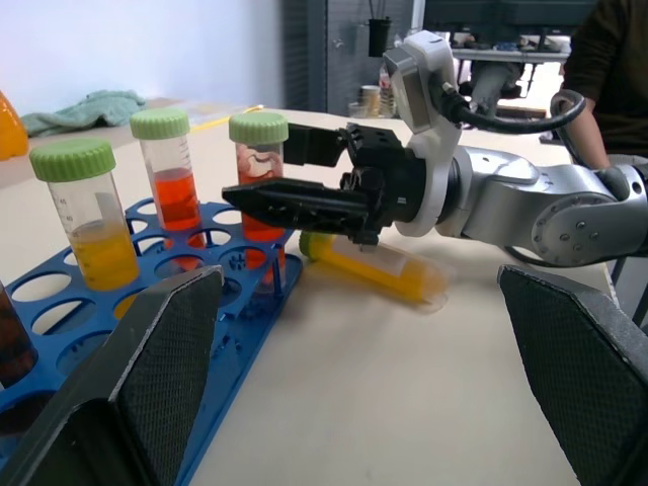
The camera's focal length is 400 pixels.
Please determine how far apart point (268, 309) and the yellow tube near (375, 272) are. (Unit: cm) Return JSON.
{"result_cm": 7.8}
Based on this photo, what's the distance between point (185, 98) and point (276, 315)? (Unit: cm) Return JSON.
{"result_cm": 83.6}
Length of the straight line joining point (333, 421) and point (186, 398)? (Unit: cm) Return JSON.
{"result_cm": 13.4}
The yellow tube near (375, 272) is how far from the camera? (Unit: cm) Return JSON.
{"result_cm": 28.2}
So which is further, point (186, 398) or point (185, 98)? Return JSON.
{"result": "point (185, 98)"}
